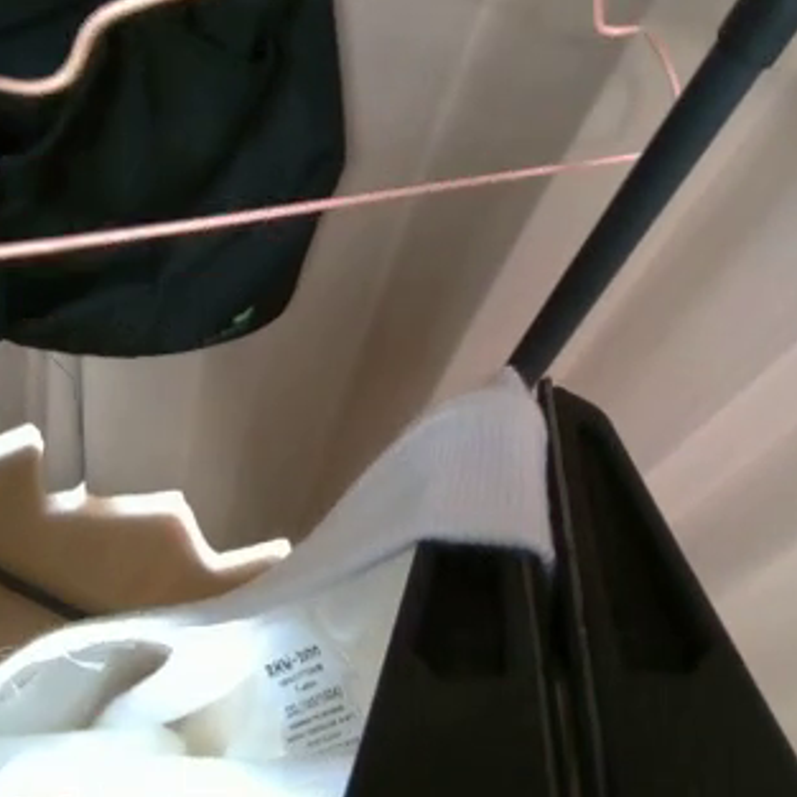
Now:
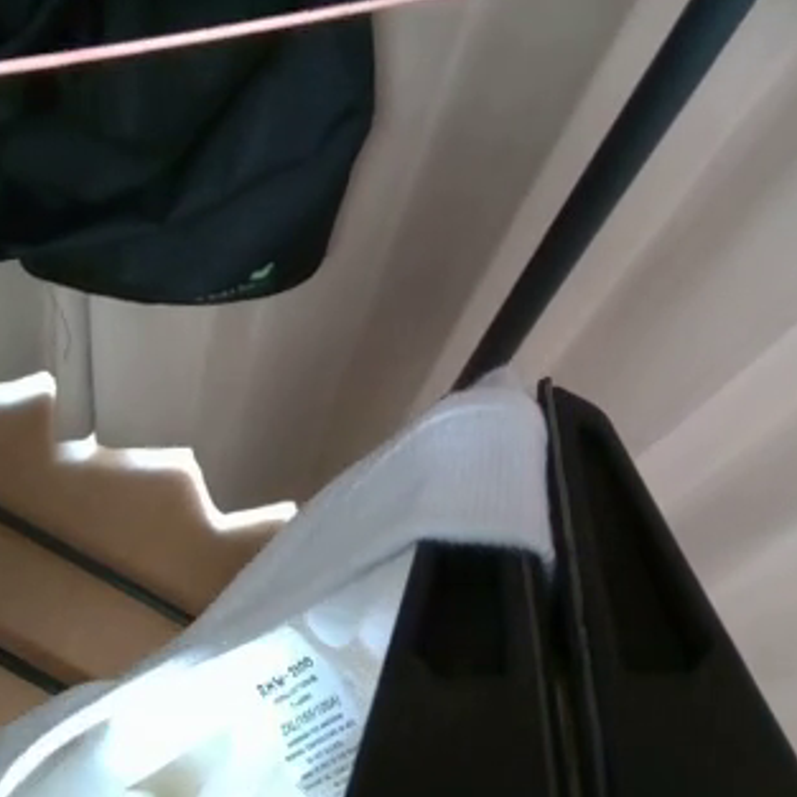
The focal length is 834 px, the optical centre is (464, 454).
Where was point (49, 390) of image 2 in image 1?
[36, 443]
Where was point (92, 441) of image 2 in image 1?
[82, 491]
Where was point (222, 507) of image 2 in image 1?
[216, 547]
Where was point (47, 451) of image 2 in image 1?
[35, 504]
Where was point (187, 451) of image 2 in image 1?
[177, 495]
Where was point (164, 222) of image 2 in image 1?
[158, 290]
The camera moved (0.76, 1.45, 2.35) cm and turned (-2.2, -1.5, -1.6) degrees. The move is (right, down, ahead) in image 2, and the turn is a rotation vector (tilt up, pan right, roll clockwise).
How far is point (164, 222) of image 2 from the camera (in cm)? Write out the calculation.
Same point in image 1: (158, 290)
Lens distortion: small
Without the rotation = (158, 290) rotated by (2.2, 1.5, 1.6) degrees = (185, 250)
Shift in y = 250 − 222 = 28 px
Pixels from centre = 250 − 454 = -204 px
Depth = (focal length × move down − pixels from centre × move ahead) ÷ shift = (834 × 1.45 − (-204) × 2.35) ÷ 28 = (1209.3 − (-479.4)) ÷ 28 = 1688.7 ÷ 28 = 60.3 cm
